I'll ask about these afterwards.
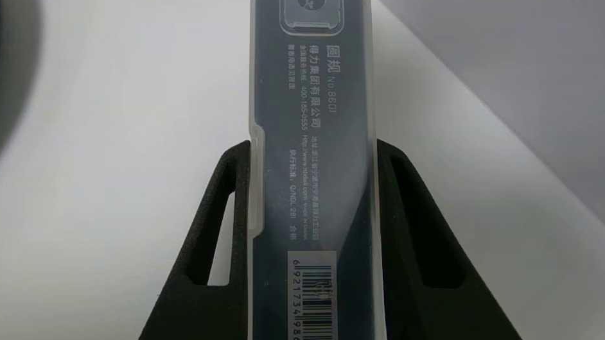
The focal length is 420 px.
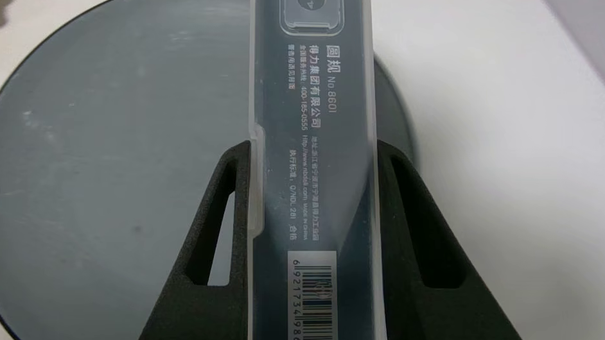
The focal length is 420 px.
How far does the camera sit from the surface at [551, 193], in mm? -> 264 millimeters
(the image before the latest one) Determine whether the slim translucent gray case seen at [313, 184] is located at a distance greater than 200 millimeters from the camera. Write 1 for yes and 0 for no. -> 0
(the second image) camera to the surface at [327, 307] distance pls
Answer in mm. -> 116 millimeters
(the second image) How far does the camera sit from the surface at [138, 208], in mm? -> 219 millimeters
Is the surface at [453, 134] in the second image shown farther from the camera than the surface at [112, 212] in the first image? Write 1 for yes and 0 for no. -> 1
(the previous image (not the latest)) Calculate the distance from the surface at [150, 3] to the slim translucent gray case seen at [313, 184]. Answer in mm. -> 150 millimeters
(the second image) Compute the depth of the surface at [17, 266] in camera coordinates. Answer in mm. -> 191 millimeters
